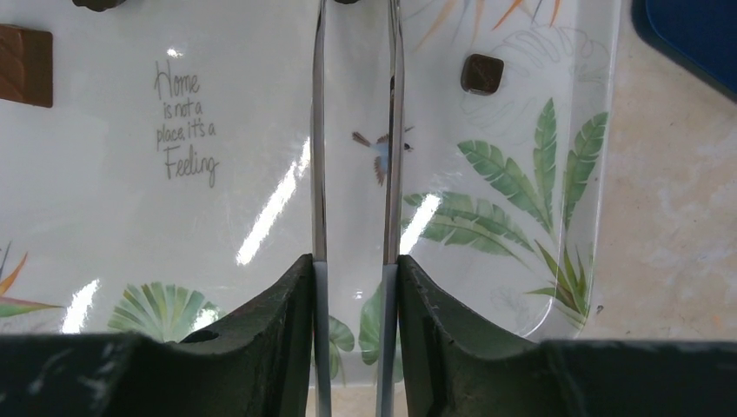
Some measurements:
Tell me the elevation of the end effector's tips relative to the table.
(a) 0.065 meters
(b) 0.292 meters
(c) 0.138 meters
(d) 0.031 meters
a
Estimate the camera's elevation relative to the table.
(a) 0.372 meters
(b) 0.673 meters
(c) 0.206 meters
c
